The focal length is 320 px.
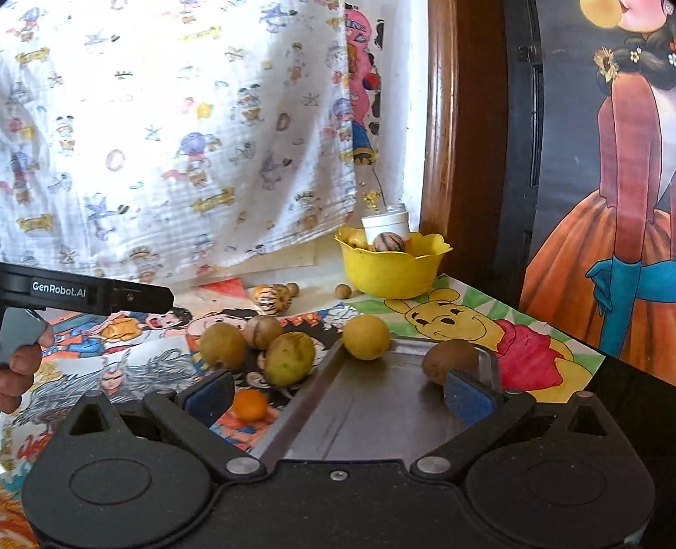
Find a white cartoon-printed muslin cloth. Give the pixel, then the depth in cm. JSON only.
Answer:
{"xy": [170, 138], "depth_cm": 40.8}

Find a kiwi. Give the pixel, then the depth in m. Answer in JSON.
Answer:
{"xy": [450, 359], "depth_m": 0.314}

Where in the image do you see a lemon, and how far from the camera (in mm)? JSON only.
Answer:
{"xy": [366, 337], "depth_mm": 374}

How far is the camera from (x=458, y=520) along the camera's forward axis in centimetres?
3.8

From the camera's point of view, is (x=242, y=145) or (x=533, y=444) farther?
(x=242, y=145)

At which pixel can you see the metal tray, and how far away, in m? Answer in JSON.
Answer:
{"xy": [379, 411], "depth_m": 0.302}

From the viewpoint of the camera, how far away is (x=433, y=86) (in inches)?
23.08

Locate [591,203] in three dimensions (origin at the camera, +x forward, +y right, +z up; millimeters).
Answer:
(539, 553, 166)

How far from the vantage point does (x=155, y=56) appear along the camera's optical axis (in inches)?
14.20

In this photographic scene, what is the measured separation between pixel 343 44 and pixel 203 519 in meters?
0.69

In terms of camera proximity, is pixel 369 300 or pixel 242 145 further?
pixel 369 300

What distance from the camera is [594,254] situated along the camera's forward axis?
0.55 metres

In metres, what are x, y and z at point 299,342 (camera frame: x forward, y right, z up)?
(0.336, -0.041, -0.072)

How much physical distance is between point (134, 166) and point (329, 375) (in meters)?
0.40

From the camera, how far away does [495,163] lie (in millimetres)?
690

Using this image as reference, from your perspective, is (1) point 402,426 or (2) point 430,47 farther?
(2) point 430,47

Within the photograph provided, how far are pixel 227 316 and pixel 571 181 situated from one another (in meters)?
0.76

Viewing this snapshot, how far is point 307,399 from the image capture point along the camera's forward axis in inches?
12.05

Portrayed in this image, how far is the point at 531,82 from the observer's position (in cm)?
58.8

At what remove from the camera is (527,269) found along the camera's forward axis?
711 mm

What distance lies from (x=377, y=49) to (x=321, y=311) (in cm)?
56.9
